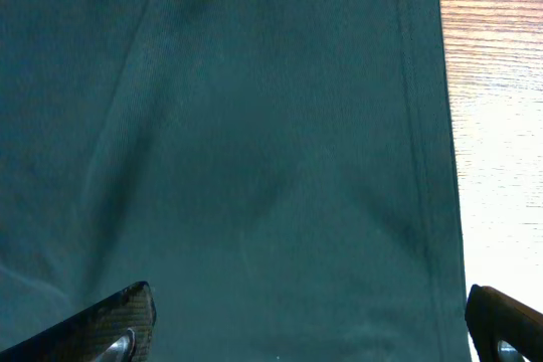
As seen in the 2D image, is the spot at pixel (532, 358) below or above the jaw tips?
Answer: below
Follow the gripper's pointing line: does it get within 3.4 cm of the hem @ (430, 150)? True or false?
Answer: false
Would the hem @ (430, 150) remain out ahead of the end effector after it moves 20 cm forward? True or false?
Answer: false
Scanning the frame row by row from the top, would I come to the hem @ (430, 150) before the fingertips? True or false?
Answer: true
